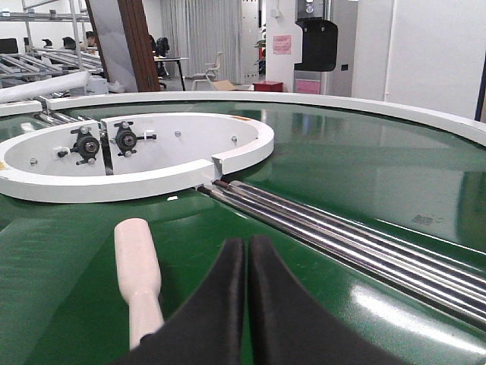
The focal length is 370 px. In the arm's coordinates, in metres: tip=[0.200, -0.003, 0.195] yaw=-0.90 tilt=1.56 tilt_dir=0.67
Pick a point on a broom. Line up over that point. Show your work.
Broom: at (137, 277)
Spot straight below the gripper: (243, 264)
Error right in the image ≈ -0.098 m
Error up in the image ≈ 0.190 m (measured in the arm's xy plane; from this camera angle, the point appears below the landing spot)
Image right, in the arm's axes = (cos(yaw), sin(yaw)) = (cos(-0.90), sin(-0.90)) = (0.622, -0.783)
Image up, in the arm's axes = (-sin(yaw), cos(yaw)) = (0.783, 0.622)
Move = error right · image right + error up · image up = -0.098 · (0.622, -0.783) + 0.190 · (0.783, 0.622) = (0.088, 0.195) m
Target = tip + move = (0.200, -0.003) + (0.088, 0.195) = (0.288, 0.192) m
Distance to move = √(0.088² + 0.195²) = 0.214 m
Lined up before moving (within 0.02 m)? 0.214 ≥ 0.02, so no
